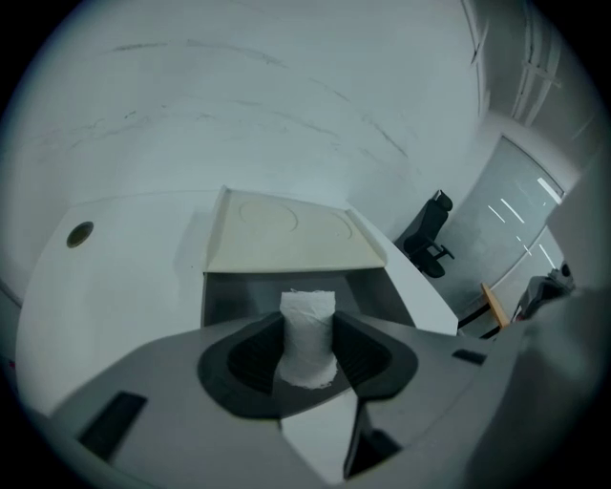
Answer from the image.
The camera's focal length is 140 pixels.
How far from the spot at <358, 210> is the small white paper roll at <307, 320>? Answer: Roughly 65 centimetres.
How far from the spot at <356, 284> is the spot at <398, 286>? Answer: Roughly 13 centimetres.
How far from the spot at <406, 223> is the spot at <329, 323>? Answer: Roughly 159 centimetres.
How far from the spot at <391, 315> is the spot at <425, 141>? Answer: Roughly 85 centimetres.
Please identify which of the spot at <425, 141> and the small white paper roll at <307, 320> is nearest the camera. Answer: The small white paper roll at <307, 320>.
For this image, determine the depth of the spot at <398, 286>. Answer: Roughly 28 centimetres.
